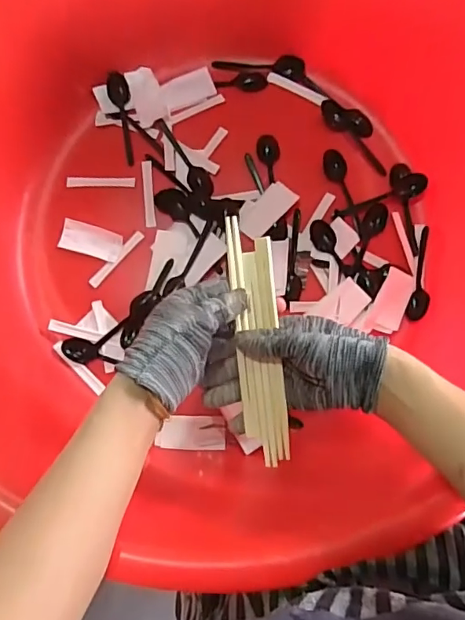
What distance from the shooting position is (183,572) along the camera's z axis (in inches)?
14.86

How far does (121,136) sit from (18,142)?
12.8 cm

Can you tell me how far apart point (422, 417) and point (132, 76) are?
0.567 m

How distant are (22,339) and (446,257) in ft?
1.754

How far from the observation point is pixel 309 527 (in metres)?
0.498

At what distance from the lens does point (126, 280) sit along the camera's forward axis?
626 mm

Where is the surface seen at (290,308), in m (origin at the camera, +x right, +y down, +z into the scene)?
(0.070, -0.001, 0.601)

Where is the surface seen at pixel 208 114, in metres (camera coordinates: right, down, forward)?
(-0.032, -0.263, 0.663)

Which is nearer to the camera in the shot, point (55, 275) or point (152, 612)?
point (152, 612)

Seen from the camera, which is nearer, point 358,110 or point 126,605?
point 126,605

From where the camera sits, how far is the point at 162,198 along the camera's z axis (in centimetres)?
64.1

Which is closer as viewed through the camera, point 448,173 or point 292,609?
point 292,609

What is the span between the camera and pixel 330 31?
0.615 metres

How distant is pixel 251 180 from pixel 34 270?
0.299 metres

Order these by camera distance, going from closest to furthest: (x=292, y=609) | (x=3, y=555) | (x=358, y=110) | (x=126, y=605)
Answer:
(x=292, y=609) < (x=3, y=555) < (x=126, y=605) < (x=358, y=110)

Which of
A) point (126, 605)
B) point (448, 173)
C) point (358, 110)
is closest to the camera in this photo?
point (126, 605)

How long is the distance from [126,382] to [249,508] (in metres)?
0.251

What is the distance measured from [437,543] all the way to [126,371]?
26.1 centimetres

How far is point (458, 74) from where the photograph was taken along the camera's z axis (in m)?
0.539

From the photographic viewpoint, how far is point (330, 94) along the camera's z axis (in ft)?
2.182

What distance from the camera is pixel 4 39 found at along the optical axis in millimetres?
553

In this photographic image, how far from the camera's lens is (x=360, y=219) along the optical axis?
2.062 feet

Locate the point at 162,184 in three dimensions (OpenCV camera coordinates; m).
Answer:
(-0.090, -0.163, 0.643)
